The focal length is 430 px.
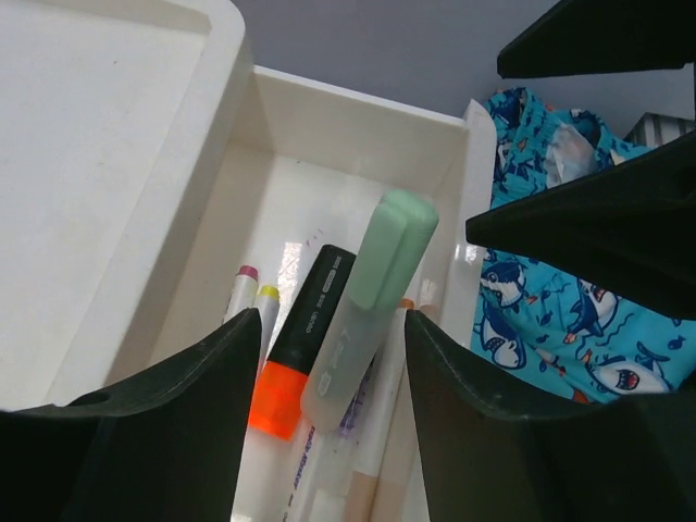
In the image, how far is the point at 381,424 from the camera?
0.692 feet

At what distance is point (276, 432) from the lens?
202 mm

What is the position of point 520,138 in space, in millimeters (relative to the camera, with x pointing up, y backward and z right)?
(132, -439, 176)

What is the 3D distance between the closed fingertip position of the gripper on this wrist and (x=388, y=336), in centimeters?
8.4

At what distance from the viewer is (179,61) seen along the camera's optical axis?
20.1 cm

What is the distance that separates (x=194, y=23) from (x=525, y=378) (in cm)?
35.0

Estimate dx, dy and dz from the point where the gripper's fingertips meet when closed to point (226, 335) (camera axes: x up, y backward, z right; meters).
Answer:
(0.000, 0.033, -0.028)

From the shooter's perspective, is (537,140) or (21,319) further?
(537,140)

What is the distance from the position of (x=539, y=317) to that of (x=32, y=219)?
1.238 ft

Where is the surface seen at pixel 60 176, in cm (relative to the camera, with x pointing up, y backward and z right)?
(3.7, -17.5, -12.1)

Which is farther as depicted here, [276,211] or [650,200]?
[276,211]

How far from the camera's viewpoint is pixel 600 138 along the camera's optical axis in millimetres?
424

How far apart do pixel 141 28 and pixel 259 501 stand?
0.778 ft

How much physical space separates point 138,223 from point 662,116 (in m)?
0.584

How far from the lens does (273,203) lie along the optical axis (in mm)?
262

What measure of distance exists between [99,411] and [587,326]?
412 millimetres

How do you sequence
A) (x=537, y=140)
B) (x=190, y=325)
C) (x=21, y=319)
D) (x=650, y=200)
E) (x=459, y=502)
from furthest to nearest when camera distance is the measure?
(x=537, y=140), (x=190, y=325), (x=21, y=319), (x=650, y=200), (x=459, y=502)

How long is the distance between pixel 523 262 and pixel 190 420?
372 mm

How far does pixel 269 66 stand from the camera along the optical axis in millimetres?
527

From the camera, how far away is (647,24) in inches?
6.43

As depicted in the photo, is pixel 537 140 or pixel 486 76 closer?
pixel 537 140

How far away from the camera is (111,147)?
181 millimetres

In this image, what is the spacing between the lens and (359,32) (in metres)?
0.468

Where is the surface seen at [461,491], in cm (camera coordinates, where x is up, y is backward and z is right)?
(-4.0, -7.5, 2.0)

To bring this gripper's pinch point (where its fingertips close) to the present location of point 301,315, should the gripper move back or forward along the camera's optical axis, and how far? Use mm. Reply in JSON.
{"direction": "forward", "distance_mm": 74}

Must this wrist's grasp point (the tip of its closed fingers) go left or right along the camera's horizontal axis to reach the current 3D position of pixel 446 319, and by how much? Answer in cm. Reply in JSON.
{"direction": "right", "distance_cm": 4.6}

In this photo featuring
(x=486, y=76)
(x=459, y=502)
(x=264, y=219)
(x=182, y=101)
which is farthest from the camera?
(x=486, y=76)
